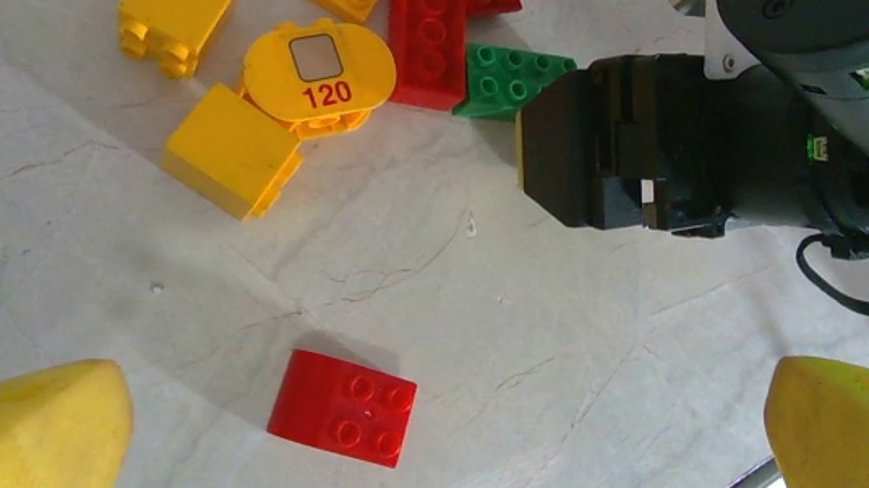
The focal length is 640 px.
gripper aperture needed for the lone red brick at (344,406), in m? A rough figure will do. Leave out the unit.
0.03
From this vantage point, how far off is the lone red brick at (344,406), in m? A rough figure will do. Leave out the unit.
0.24
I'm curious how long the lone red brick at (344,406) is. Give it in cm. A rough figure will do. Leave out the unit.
5
